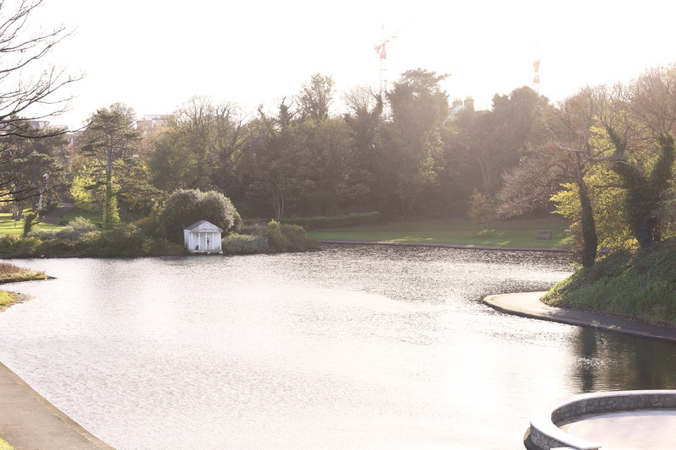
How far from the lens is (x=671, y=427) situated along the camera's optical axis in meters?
12.0

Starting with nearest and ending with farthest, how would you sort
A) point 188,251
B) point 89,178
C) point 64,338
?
1. point 64,338
2. point 188,251
3. point 89,178

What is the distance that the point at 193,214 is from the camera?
56.6 meters

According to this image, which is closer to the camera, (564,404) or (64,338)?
(564,404)

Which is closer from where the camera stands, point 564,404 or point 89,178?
point 564,404

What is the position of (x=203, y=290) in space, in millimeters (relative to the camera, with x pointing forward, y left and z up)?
(32719, 6662, -3258)

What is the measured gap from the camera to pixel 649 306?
23.9 meters

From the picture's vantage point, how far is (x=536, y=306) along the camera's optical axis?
27.1m

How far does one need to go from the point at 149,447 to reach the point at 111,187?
5670 cm

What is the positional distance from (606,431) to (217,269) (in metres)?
33.0

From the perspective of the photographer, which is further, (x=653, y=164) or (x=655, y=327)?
(x=653, y=164)

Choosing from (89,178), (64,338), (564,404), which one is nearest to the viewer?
(564,404)

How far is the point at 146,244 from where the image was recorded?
2061 inches

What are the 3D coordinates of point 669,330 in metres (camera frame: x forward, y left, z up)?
(22.06, -11.06, -3.52)

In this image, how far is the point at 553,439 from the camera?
1086 centimetres

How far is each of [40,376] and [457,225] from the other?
60584 mm

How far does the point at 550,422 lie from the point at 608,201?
2003 centimetres

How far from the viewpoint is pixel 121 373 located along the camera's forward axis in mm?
17297

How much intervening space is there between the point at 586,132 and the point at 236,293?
1837 centimetres

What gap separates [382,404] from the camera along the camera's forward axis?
1488cm

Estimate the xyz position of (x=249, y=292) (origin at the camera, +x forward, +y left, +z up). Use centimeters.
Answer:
(3216, 429, -328)

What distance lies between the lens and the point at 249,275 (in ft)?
128

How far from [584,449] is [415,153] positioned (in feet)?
232
